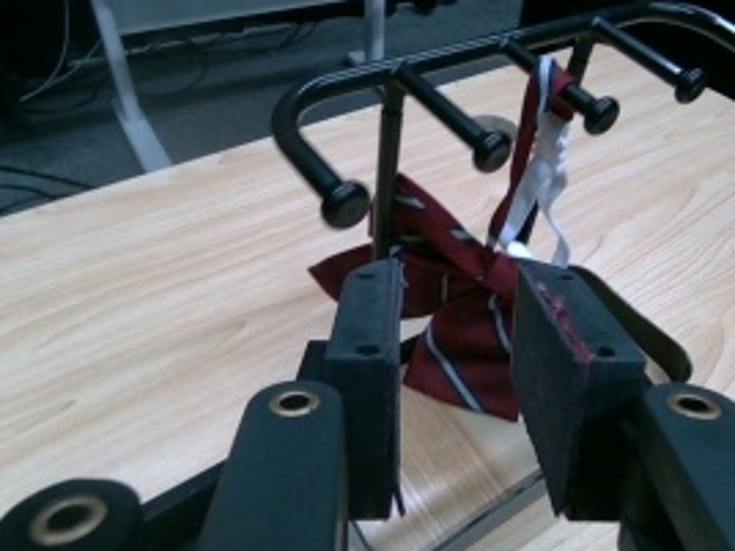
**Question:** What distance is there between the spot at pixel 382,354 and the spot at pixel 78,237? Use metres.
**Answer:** 0.390 m or so.

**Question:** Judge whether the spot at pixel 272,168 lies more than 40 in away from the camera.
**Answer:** no

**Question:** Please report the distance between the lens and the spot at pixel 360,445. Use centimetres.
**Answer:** About 7.8 cm from the camera.

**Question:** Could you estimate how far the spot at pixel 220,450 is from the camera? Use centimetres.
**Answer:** The spot at pixel 220,450 sits about 30.3 cm away.

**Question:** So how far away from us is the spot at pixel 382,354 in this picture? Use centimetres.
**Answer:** Maybe 7.6 cm.

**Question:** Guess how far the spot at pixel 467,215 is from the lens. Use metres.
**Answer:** 0.434 m, roughly.

